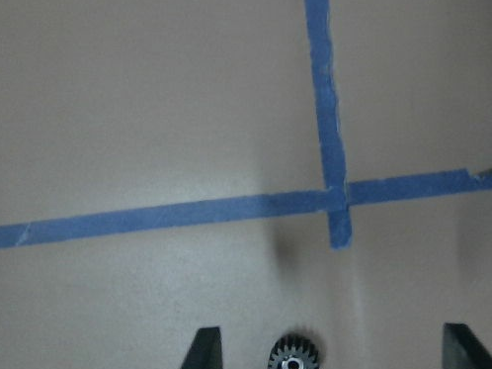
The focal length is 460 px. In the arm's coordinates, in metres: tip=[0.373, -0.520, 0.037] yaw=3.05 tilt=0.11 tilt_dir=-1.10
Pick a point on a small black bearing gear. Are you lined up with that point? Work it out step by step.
Small black bearing gear: pixel (292, 360)
Spot straight below the gripper: (329, 308)
Error right in the picture: about -0.016 m
Error up in the picture: about -0.021 m
Picture right, in the arm's axes = (cos(yaw), sin(yaw)) = (cos(3.05), sin(3.05)) = (-0.996, 0.091)
Picture up, in the arm's axes = (-sin(yaw), cos(yaw)) = (-0.091, -0.996)
Move = error right * picture right + error up * picture up = -0.016 * (-0.996, 0.091) + (-0.021) * (-0.091, -0.996) = (0.018, 0.019) m
Goal = tip + move = (0.373, -0.520) + (0.018, 0.019) = (0.391, -0.501) m
Distance to move = sqrt(0.018^2 + 0.019^2) = 0.026 m
Lined up (within 0.02 m)? 0.026 >= 0.02, so no
